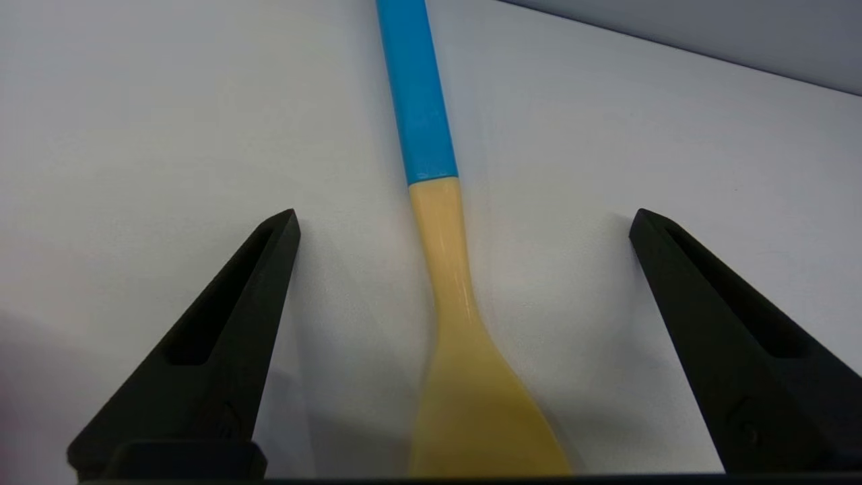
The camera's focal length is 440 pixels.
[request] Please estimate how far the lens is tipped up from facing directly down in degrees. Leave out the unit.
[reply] 14
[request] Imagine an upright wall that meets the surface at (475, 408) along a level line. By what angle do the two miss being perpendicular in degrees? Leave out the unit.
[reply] 4
